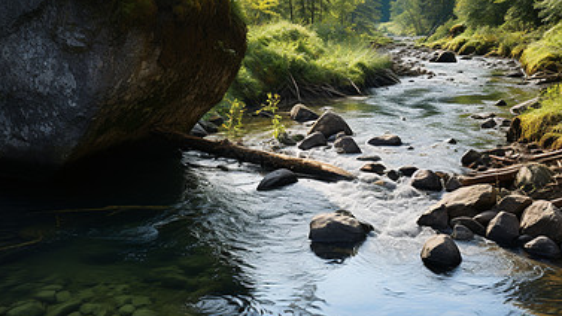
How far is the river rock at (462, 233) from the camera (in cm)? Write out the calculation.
Edge pixels: (450, 234), (474, 234)
True span ≈ 23.8 cm
Span in pixels = 474 - 450 = 24 px
Focal length ≈ 460 px
Depth = focal length × true span / span in pixels = 460 × 23.8 / 24 = 456.2 cm
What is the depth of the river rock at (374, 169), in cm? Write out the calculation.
Edge pixels: (361, 167), (385, 171)
True span ≈ 36.5 cm
Span in pixels = √((385 - 361)² + (171 - 167)²) = 24 px
Depth = focal length × true span / span in pixels = 460 × 36.5 / 24 = 699.6 cm
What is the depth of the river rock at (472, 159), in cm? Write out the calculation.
Edge pixels: (461, 165), (480, 153)
True span ≈ 35.8 cm
Span in pixels = √((480 - 461)² + (165 - 153)²) = 22 px
Depth = focal length × true span / span in pixels = 460 × 35.8 / 22 = 748.5 cm
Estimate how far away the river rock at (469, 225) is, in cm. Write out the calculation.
Edge pixels: (451, 219), (485, 229)
True span ≈ 36.8 cm
Span in pixels = √((485 - 451)² + (229 - 219)²) = 35 px
Depth = focal length × true span / span in pixels = 460 × 36.8 / 35 = 483.7 cm
